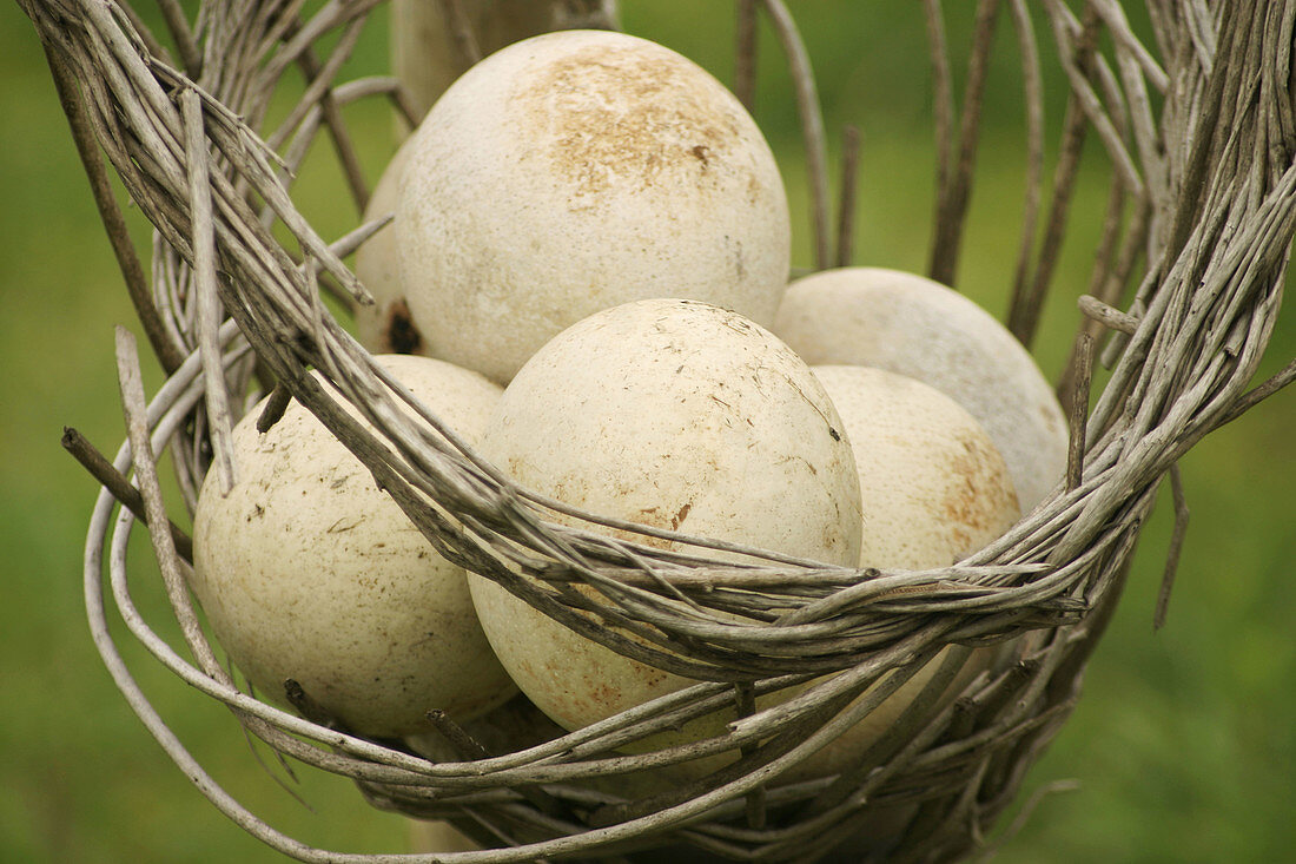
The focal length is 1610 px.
Find how much deeper point (589, 153) is than point (1205, 404) in this image.
a. 46 millimeters
b. 78 millimeters
b
Give me the depth of the eggshell near (663, 467).
a. 142 millimeters
b. 76 millimeters
c. 266 millimeters
d. 498 millimeters
d
Could you estimate how far the twig near (207, 292) is from the camera?
a. 460 millimeters
b. 61 millimeters
c. 120 millimeters
d. 235 millimeters
a
what depth is point (659, 510) at
a. 497 millimeters
b. 733 millimeters
a
How far into the scene is point (934, 538), counting from the camera?
a. 578 millimeters
b. 1956 millimeters
c. 1063 millimeters
a
What's the as-the-crow-flies distance from the eggshell near (663, 467) to the twig near (207, 292)?
a. 310 millimeters
b. 146 millimeters
b
